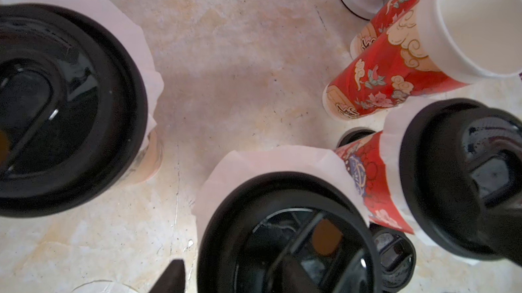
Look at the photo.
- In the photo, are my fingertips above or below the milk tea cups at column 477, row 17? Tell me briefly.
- The fingertips appear below the milk tea cups at column 477, row 17 in the photo.
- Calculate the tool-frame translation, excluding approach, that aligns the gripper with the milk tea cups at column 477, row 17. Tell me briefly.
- Shift 20.3 centimeters to the right and 9.3 centimeters up.
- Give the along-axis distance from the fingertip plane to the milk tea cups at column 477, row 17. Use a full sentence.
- In the pointing direction, the distance still to close between the jaws and the milk tea cups at column 477, row 17 is 14.7 centimeters.
